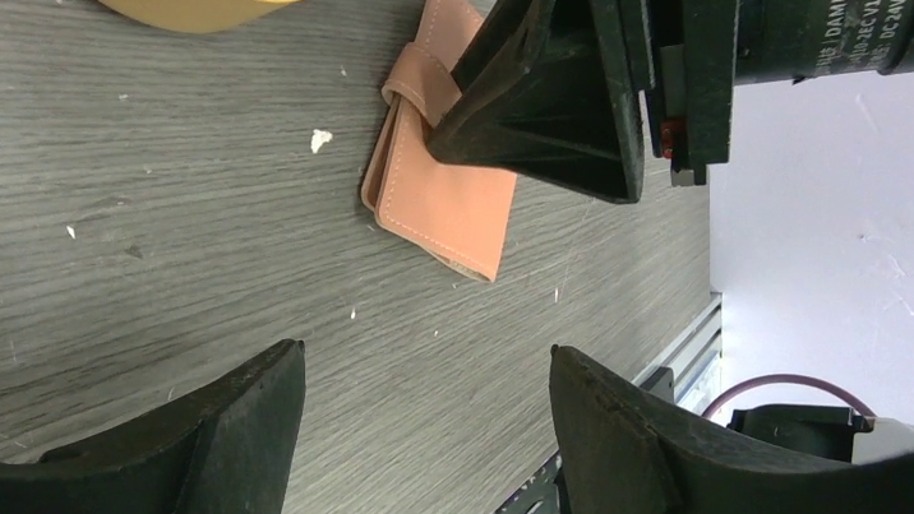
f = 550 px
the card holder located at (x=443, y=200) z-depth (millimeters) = 218
